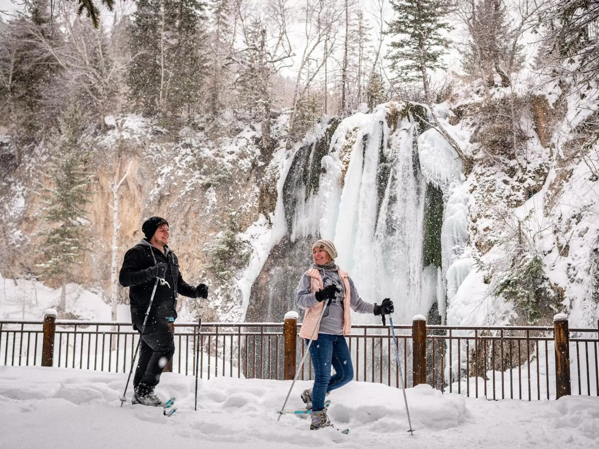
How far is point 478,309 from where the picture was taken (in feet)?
34.9

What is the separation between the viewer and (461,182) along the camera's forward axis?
13.6 meters

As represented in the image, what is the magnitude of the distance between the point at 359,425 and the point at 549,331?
823 centimetres

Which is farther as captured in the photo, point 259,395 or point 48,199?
point 48,199

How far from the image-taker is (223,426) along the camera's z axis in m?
3.46

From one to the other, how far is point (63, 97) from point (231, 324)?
19472 millimetres

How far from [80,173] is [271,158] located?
27.4 feet

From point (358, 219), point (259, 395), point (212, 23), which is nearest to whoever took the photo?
point (259, 395)

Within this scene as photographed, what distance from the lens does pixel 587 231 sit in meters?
9.82

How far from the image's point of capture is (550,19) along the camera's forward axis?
17.7ft

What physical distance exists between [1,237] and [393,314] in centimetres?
1847

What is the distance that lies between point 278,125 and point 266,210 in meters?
4.49

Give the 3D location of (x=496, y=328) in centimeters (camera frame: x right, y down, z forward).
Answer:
(289, 153, 654)

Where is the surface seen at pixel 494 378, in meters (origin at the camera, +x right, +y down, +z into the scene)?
(2.87, 2.26, 6.57)

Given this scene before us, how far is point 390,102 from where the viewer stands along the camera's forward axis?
15878 millimetres

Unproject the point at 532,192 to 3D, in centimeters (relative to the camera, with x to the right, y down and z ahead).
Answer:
(667, -92, 1278)

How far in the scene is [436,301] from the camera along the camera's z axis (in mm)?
12402

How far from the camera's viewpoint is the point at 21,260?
2011cm

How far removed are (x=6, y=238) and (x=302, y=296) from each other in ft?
70.6

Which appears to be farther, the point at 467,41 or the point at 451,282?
the point at 467,41

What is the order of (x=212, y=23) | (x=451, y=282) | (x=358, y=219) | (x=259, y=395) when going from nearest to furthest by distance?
(x=259, y=395), (x=451, y=282), (x=358, y=219), (x=212, y=23)

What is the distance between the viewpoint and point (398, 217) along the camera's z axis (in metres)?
13.9

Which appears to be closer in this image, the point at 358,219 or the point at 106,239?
the point at 358,219
